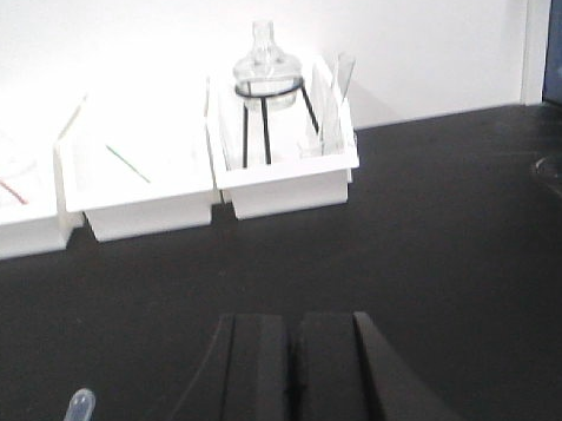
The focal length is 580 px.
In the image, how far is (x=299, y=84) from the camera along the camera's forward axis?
0.62m

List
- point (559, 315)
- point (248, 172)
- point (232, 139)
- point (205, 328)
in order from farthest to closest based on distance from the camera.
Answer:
1. point (232, 139)
2. point (248, 172)
3. point (205, 328)
4. point (559, 315)

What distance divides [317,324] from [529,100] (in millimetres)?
784

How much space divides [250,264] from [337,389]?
468mm

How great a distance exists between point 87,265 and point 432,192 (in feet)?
1.21

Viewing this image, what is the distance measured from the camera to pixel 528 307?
1.501 feet

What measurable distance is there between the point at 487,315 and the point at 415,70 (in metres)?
0.42

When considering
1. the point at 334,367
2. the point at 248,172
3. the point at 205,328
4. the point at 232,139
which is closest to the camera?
the point at 334,367

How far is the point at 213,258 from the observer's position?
0.58m

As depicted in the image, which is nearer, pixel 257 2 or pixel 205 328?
pixel 205 328

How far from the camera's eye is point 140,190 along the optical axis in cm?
59.2

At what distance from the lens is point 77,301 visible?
547mm

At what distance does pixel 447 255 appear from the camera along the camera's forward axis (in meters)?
0.53

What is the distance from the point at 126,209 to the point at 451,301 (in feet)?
1.11

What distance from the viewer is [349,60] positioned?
581mm

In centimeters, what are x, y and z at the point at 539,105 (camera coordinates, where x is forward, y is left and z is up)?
(78.4, -34.9, 14.2)

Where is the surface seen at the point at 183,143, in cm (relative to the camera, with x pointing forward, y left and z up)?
(79.2, 13.2, 9.1)

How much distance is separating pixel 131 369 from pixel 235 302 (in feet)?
0.34

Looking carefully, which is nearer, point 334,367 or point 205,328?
point 334,367

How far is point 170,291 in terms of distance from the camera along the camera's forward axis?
539 mm

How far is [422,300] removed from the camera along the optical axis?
0.48m

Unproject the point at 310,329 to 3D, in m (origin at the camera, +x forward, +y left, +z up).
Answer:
(0.108, -0.005, -0.022)

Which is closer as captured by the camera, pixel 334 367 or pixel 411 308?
pixel 334 367
